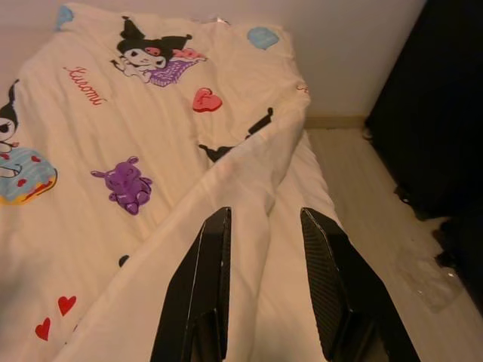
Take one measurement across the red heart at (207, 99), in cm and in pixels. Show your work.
Actual size ≈ 6.0 cm
Edge pixels: (194, 99), (221, 99)
Apparent size = 221 - 194 = 27 px
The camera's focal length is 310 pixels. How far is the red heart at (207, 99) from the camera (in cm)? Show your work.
Distance = focal length · actual size / apparent size = 310 · 6.0 / 27 = 68.9 cm
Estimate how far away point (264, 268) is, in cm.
43.1
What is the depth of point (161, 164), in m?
0.551
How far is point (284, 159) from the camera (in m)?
0.543
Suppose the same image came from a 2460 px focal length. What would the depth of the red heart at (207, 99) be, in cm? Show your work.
Distance = focal length · actual size / apparent size = 2460 · 6.0 / 27 = 546.7 cm
